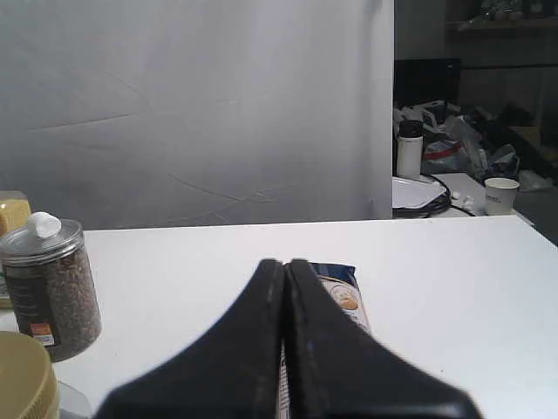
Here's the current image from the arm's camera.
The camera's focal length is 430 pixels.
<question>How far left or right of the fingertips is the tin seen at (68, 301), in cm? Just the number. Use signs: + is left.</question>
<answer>20.1</answer>
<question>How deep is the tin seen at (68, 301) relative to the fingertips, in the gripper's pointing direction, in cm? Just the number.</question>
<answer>25.6</answer>
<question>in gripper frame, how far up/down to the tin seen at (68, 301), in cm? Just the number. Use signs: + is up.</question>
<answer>-17.1</answer>
